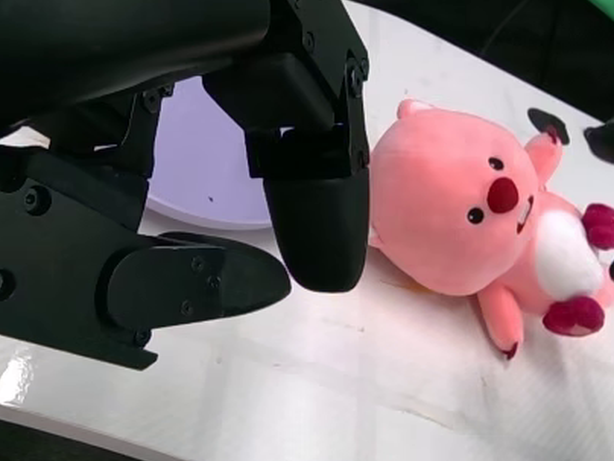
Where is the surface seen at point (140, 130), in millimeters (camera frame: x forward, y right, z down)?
(123, -35, -21)

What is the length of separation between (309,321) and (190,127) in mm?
150

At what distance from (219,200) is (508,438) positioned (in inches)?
9.03

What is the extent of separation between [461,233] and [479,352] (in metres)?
0.096

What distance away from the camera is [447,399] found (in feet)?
1.237

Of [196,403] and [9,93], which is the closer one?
[9,93]

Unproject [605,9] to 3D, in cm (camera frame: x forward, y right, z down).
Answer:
(95.7, 47.6, -35.3)

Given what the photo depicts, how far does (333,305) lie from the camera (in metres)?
0.379

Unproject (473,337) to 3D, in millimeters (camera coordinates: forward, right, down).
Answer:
(423, 113, 72)

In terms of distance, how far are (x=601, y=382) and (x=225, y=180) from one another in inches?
12.27

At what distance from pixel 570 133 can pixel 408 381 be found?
1.587 feet

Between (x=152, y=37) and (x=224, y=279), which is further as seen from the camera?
(x=224, y=279)

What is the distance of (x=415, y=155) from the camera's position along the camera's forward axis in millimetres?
368

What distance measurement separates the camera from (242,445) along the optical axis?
29.6cm

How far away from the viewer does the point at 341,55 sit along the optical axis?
0.140 m

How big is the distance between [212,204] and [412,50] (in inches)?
15.43

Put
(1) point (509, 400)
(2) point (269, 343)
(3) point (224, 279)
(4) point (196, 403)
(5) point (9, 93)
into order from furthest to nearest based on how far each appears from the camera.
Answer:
(1) point (509, 400) → (2) point (269, 343) → (4) point (196, 403) → (3) point (224, 279) → (5) point (9, 93)

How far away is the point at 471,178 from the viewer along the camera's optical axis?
36.1 centimetres

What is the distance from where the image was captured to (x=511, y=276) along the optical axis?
1.397 feet

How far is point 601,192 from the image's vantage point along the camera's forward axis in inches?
25.97

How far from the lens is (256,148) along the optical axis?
15.0cm

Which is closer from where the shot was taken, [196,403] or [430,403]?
[196,403]

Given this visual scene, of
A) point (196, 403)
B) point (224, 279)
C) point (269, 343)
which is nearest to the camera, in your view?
point (224, 279)
